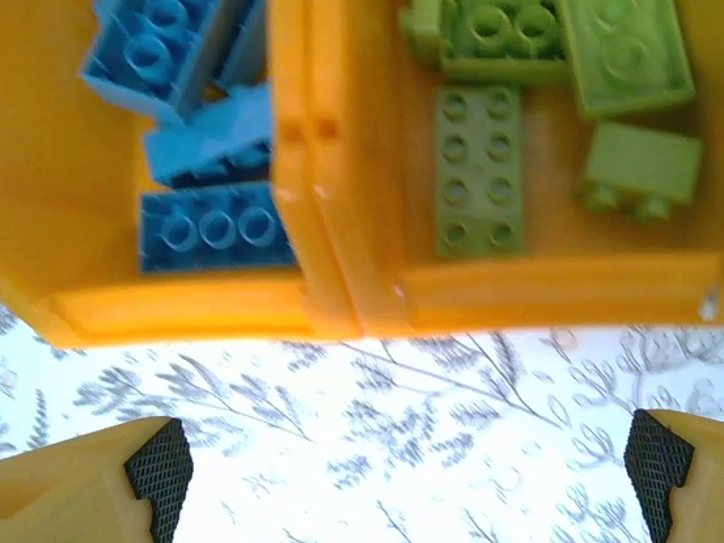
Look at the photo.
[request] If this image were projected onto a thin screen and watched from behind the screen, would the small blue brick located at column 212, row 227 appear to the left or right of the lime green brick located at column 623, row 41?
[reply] right
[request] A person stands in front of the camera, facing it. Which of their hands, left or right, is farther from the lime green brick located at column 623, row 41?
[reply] right
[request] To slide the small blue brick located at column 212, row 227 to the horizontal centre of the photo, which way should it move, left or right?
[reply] right
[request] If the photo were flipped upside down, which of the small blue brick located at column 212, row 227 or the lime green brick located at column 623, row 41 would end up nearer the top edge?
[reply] the small blue brick
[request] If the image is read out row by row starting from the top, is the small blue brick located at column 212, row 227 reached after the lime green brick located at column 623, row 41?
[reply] yes
